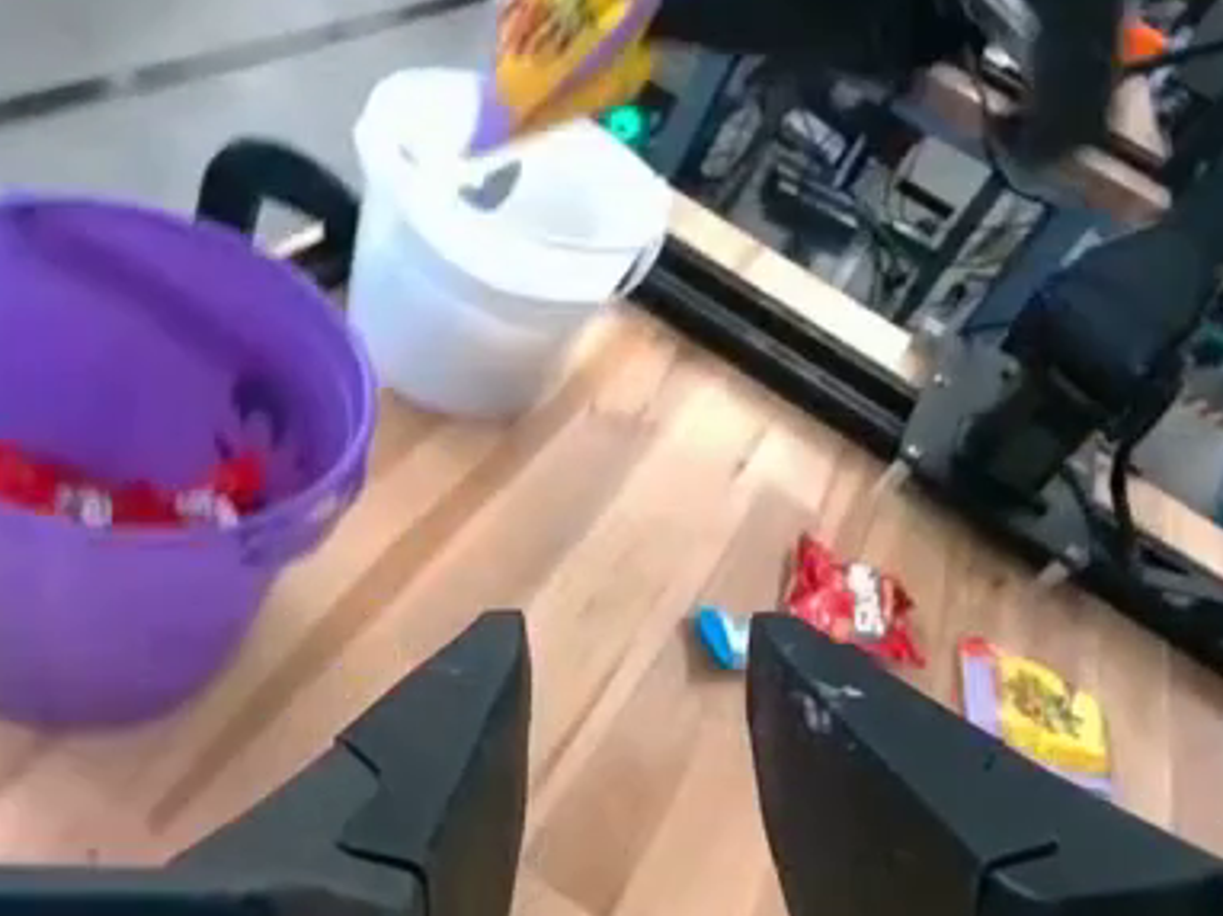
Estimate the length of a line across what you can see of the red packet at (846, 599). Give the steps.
Real size ≈ 6.5 cm
Edges: (791, 570), (913, 634)
Size in pixels = sqrt((913 - 791)^2 + (634 - 570)^2) = 138 px
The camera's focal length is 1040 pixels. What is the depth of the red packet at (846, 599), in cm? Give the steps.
Distance from the camera = focal length * real size / size in pixels = 1040 * 6.5 / 138 = 49.0 cm
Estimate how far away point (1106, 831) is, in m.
0.06
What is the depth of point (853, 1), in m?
0.27
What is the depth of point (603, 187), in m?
0.53
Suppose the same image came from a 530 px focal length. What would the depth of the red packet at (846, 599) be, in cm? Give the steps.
Distance from the camera = focal length * real size / size in pixels = 530 * 6.5 / 138 = 25.0 cm
